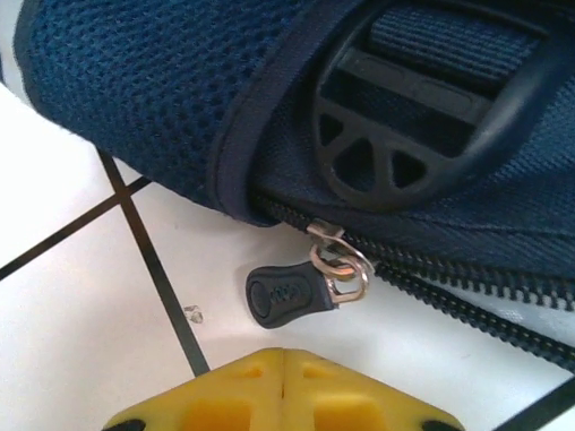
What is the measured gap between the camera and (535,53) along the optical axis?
60mm

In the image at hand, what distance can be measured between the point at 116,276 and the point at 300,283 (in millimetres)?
58

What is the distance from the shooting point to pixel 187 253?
4.62 inches

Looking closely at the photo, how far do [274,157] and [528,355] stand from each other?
64mm

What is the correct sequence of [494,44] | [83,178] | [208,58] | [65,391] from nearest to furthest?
[494,44], [208,58], [65,391], [83,178]

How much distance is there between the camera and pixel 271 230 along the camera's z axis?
114mm

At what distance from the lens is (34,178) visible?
0.142 m

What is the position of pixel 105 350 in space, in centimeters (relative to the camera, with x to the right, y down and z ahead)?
(-4.6, 3.4, 11.2)

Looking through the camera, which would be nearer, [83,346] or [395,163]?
[395,163]

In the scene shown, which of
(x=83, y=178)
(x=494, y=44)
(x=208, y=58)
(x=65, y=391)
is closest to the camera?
(x=494, y=44)

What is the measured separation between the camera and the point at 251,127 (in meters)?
0.078

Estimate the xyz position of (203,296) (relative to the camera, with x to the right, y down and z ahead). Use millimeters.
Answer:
(-21, 20, 112)

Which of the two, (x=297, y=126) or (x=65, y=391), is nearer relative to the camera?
(x=297, y=126)

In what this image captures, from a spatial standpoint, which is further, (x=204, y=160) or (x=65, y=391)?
(x=65, y=391)

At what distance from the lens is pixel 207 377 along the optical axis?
0.079 metres

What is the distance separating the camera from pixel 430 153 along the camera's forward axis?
6.3cm

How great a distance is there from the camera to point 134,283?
0.386 feet

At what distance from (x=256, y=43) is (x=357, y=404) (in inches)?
2.51

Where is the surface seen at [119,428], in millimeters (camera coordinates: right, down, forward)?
(-24, 30, 63)

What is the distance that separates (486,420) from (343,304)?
0.036 meters

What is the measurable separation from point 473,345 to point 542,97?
0.054 metres

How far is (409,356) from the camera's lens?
3.75 inches
